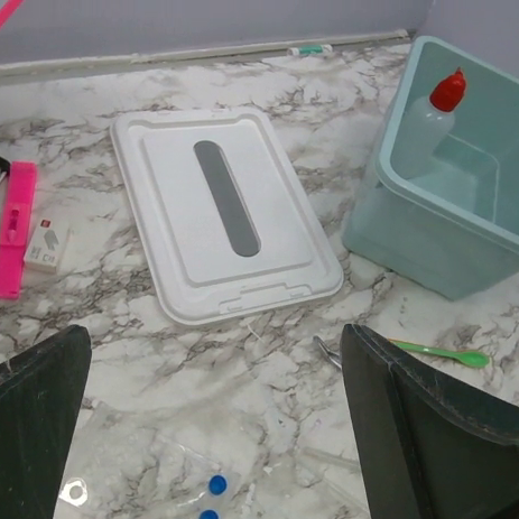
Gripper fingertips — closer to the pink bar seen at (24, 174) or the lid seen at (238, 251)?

The lid

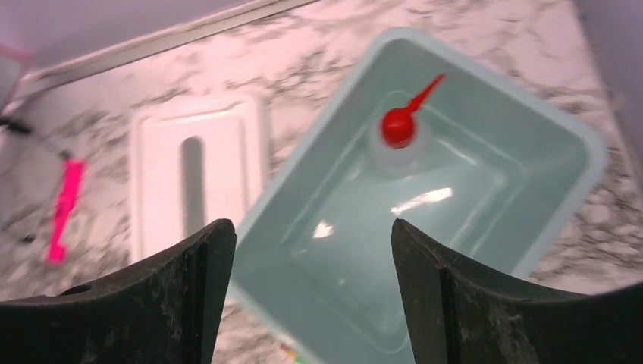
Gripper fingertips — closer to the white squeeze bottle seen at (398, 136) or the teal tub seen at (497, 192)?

The white squeeze bottle

